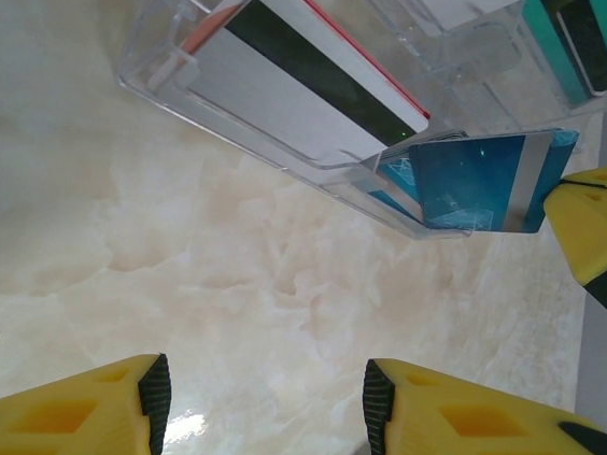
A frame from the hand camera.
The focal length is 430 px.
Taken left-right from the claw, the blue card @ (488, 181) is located 9.7 cm right.
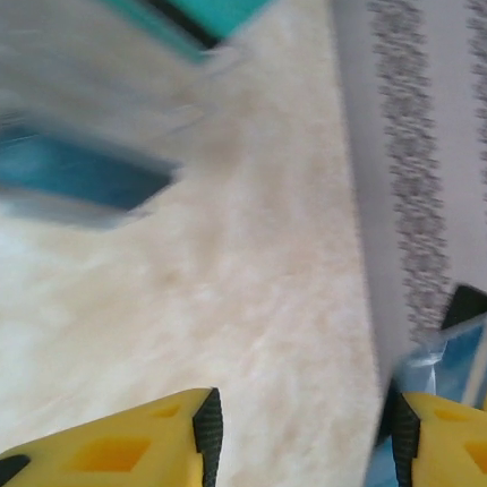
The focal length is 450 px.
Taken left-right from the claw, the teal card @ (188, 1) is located 4.9 cm left.
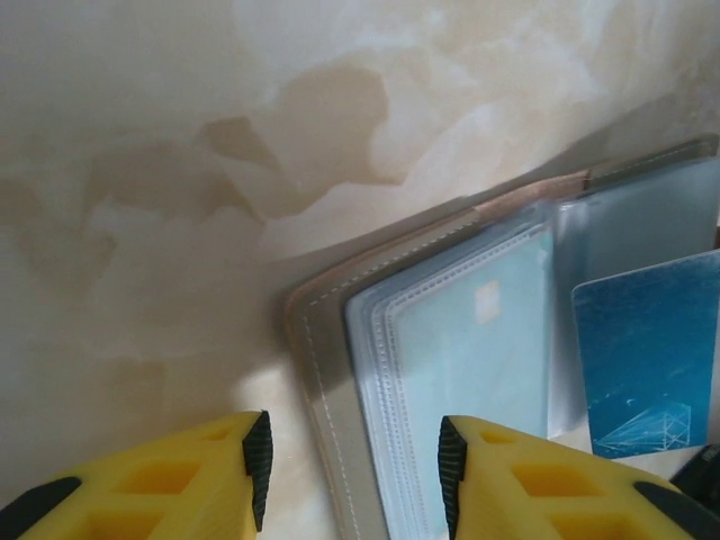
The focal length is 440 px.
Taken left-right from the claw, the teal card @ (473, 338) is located 3.1 cm right.
